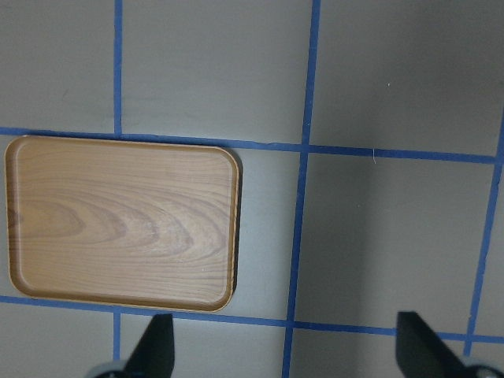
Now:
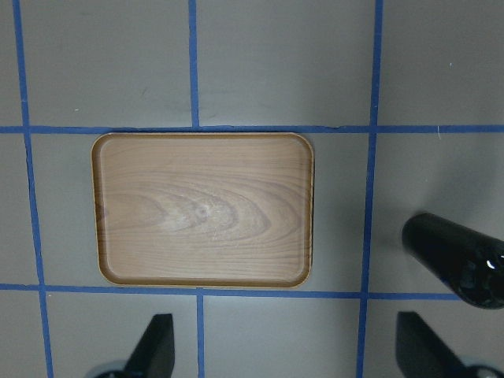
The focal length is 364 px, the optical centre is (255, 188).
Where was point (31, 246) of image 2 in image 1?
out of view
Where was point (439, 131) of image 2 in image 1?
[374, 154]
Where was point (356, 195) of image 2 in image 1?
[285, 217]
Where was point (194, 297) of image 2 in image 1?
[111, 314]
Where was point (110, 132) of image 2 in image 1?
[27, 134]
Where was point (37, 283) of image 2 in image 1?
out of view
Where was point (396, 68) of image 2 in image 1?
[331, 85]
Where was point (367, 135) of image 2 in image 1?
[298, 154]
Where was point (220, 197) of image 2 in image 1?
[140, 210]
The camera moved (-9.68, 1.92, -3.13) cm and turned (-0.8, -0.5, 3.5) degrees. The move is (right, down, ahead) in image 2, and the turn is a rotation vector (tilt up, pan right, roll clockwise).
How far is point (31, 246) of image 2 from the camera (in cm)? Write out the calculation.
Match in image 1: out of view, so can't triangulate
Depth by eye: about 54.7 cm
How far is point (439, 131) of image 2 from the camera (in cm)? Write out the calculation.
Match in image 1: (374, 154)
Lens distortion: small
With the camera's turn undone = (374, 154) rotated by (0.8, 0.5, -3.5) degrees = (375, 141)
Disparity in x = 375 - 439 = -64 px
Pixels from centre = 375 - 255 = 120 px
Depth = (focal length * move right - pixels from centre * move ahead) / disparity = (364 * (-9.68) - 120 * (-3.13)) / (-64) = (-3523.52 - (-375.6)) / (-64) = -3147.92 / (-64) = 49.2 cm
